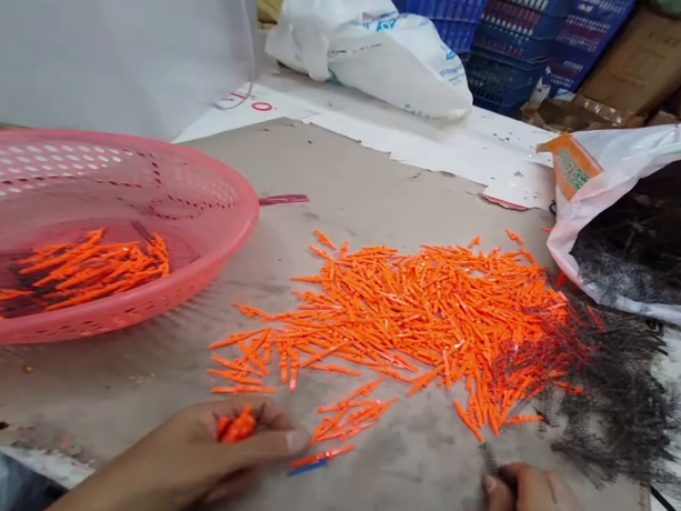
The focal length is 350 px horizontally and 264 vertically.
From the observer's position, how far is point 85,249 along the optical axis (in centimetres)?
43.1

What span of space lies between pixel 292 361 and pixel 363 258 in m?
0.184

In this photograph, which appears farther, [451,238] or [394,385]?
[451,238]

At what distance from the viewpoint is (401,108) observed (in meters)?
0.915

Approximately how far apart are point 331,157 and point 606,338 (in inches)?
22.67

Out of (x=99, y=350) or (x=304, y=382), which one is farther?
(x=99, y=350)

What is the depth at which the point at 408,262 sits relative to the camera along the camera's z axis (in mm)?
449

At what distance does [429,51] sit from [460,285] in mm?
727

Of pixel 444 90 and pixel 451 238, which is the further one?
pixel 444 90

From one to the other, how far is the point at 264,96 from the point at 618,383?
94.4 centimetres

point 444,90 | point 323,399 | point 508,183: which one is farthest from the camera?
point 444,90

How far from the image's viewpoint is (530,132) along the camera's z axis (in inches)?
38.78

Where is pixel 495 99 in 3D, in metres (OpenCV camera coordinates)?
(0.913, -1.248, 1.954)

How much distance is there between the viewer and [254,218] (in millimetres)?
361

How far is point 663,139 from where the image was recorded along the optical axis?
14.02 inches

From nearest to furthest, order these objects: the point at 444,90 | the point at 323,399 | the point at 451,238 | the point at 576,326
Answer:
the point at 323,399 < the point at 576,326 < the point at 451,238 < the point at 444,90

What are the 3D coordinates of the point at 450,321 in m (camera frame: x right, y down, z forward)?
(0.125, 0.101, 0.381)

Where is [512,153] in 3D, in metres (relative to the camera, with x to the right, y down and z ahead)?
(0.423, -0.342, 0.802)

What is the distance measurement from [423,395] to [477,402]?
2.15 inches

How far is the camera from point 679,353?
34.9 centimetres

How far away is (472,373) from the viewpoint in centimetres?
33.7

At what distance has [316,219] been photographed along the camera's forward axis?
525mm

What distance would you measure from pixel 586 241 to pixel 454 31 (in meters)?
1.367
